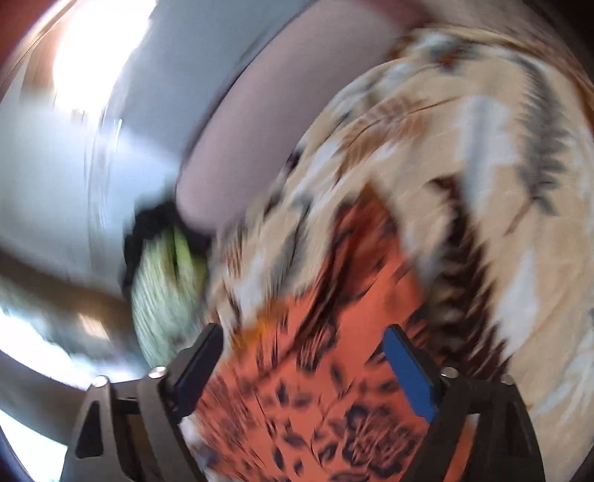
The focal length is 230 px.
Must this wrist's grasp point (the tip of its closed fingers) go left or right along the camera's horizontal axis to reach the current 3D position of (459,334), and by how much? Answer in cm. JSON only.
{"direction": "right", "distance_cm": 12.0}

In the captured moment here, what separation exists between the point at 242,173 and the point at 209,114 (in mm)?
188

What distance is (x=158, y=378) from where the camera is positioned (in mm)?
65

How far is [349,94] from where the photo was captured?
0.937ft

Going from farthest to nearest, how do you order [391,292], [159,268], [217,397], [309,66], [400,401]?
1. [159,268]
2. [217,397]
3. [309,66]
4. [391,292]
5. [400,401]

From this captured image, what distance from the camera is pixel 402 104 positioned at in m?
0.224

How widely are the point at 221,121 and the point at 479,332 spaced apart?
19.87 inches

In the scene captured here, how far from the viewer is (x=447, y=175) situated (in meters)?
0.168

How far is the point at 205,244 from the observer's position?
1.711 ft

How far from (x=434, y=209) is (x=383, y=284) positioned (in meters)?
0.085

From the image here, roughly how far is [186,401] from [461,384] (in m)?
0.103

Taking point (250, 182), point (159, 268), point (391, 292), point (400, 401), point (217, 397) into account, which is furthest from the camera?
point (159, 268)

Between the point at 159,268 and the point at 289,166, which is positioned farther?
the point at 159,268

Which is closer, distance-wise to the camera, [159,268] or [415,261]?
[415,261]

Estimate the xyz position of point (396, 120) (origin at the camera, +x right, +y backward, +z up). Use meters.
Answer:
(0.120, -0.231, 0.178)

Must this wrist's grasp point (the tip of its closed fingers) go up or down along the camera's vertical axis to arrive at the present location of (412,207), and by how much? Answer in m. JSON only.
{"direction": "up", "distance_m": 0.088}

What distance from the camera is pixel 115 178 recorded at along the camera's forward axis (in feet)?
1.946

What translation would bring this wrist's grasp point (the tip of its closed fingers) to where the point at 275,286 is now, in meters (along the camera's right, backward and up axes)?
(-0.040, -0.209, -0.001)

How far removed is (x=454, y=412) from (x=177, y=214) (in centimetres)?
62.7

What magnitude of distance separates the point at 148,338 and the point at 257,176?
0.589 metres

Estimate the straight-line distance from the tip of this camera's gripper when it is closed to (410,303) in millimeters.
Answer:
83

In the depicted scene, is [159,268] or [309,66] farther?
[159,268]

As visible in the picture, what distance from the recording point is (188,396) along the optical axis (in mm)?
71

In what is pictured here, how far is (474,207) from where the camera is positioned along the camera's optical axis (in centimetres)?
14.5

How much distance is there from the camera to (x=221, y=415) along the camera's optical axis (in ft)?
1.014

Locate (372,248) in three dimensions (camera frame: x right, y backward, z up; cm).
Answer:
(6.8, -21.1, 1.2)

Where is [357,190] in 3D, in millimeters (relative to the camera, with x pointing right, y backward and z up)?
(68, -260, 85)
